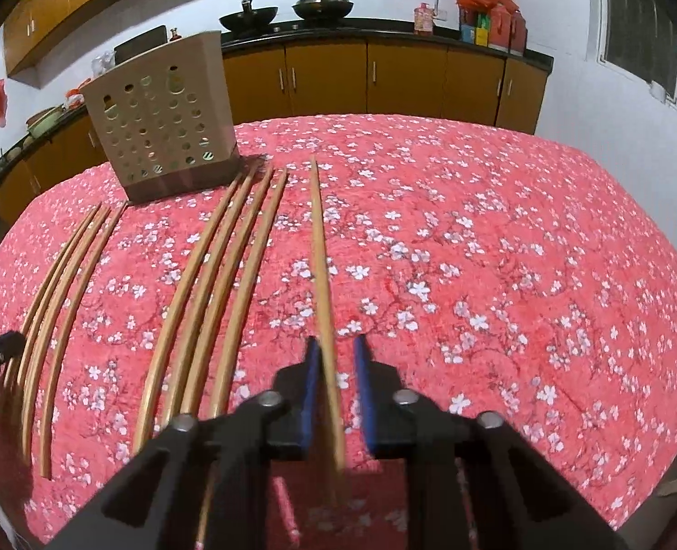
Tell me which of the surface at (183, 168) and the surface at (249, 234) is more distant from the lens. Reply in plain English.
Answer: The surface at (183, 168), I'd say.
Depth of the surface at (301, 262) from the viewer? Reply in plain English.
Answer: Maybe 16.9 cm.
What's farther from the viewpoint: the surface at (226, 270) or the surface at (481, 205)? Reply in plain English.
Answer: I think the surface at (481, 205).
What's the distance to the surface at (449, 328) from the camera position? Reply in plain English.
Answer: I'd estimate 13.6 cm.
